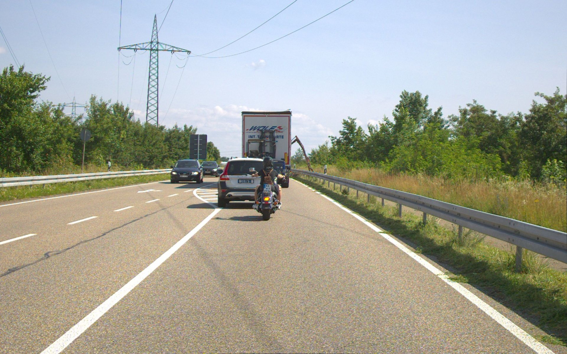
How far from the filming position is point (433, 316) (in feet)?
32.3

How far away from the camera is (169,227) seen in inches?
861

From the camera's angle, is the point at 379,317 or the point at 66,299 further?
the point at 66,299

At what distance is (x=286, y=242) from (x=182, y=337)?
9.91 metres

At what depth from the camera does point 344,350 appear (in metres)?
8.18

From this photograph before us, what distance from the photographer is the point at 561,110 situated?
54.0 metres

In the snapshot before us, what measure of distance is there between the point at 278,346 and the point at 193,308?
228 cm

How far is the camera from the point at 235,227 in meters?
22.2

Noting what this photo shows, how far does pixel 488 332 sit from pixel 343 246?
8.72 m

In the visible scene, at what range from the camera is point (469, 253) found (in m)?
15.3

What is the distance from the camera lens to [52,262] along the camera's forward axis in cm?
1453

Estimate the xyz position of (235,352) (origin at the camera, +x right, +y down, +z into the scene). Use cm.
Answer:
(-37, 142, 807)

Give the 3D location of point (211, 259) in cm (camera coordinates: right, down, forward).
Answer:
(-105, 128, 1516)

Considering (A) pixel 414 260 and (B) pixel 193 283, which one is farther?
(A) pixel 414 260

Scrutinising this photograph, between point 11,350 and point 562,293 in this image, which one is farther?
point 562,293

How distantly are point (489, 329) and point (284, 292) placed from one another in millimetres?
3001

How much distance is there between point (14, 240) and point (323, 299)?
8680mm

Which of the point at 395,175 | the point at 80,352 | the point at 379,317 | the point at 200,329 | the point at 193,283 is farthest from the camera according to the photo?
the point at 395,175

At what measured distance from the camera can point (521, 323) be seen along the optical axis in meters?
9.53

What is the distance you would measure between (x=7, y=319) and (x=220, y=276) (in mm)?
4106

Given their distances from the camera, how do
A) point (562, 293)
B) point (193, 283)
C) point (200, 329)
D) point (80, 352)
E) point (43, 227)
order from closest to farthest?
point (80, 352)
point (200, 329)
point (562, 293)
point (193, 283)
point (43, 227)

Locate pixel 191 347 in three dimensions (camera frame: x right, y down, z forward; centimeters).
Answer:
(-73, 139, 813)

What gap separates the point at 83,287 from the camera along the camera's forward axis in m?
11.8
